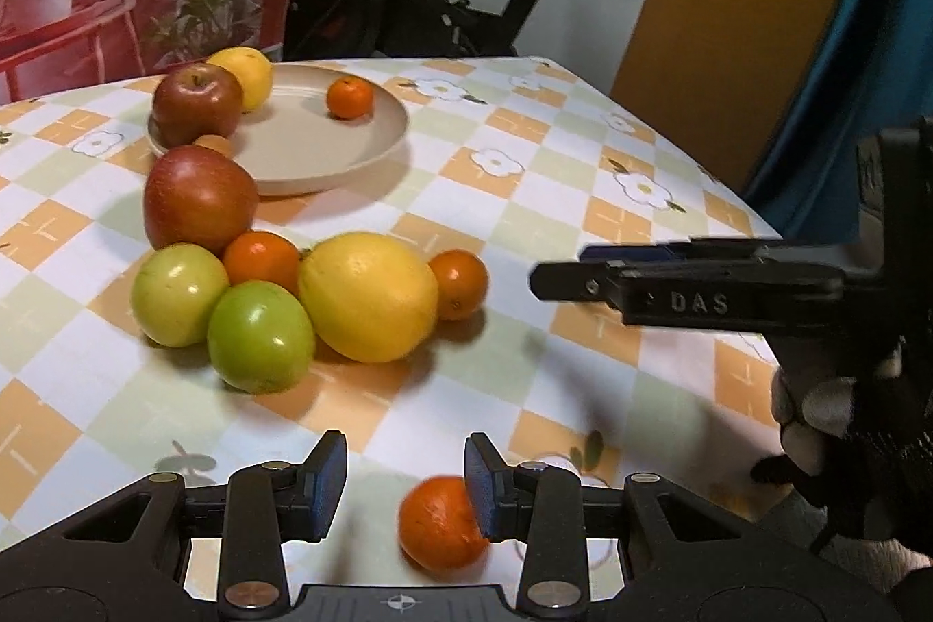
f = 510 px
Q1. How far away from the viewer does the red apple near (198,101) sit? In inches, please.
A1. 11.8 inches

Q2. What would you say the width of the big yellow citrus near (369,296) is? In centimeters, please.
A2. 5.6 centimeters

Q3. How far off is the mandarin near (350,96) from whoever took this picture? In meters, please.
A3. 0.376 meters

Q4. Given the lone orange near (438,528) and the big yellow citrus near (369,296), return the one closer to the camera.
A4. the lone orange

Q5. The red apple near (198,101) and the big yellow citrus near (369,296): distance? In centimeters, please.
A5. 20.5 centimeters

